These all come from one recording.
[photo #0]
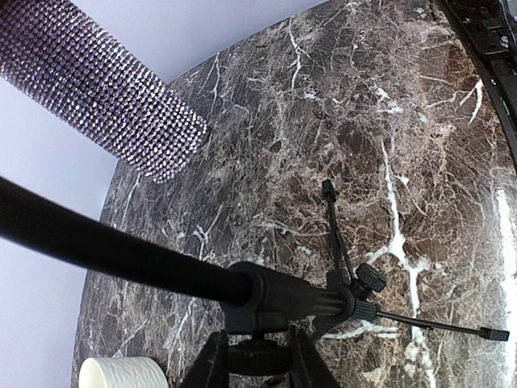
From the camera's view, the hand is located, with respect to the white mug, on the right.
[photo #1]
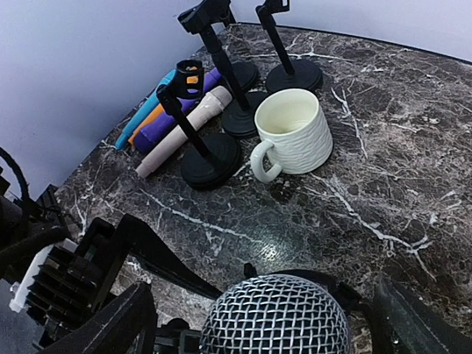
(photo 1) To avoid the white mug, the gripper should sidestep left.
